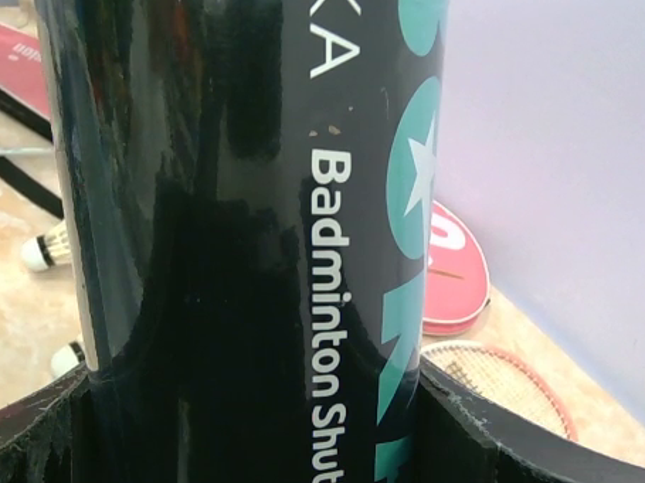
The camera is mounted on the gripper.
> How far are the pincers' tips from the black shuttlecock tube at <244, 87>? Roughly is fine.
9 centimeters
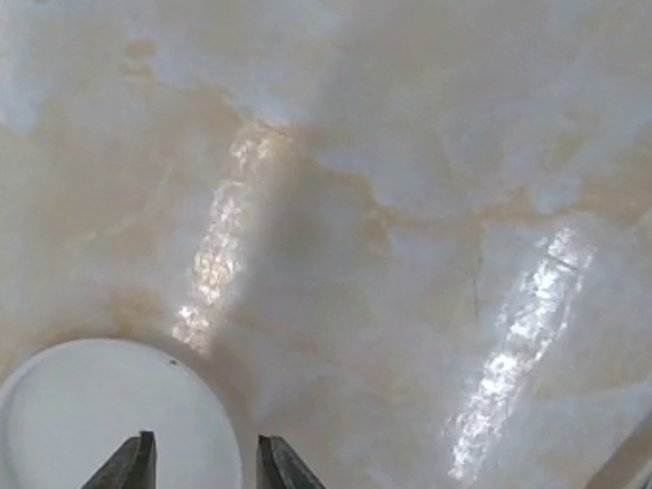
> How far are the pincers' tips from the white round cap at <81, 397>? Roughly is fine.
5 centimeters
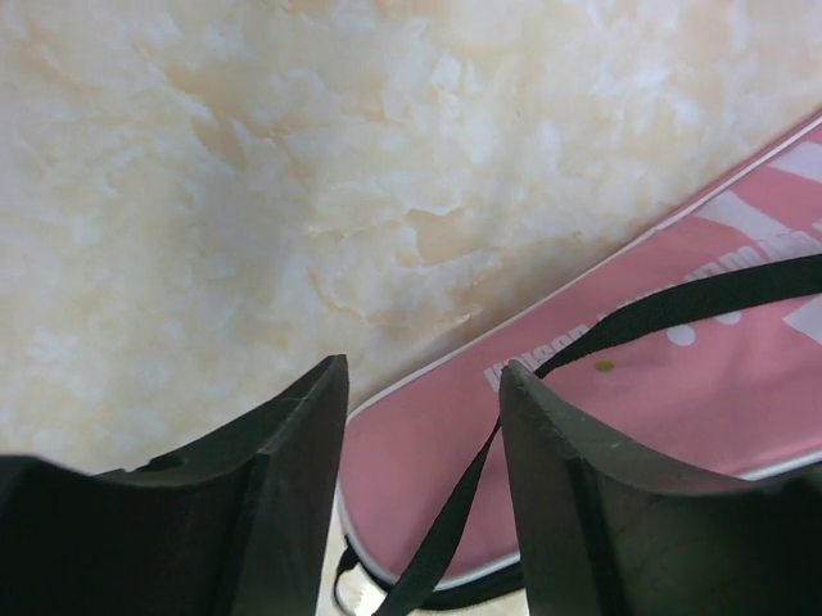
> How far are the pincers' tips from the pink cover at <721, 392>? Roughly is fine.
14 centimeters
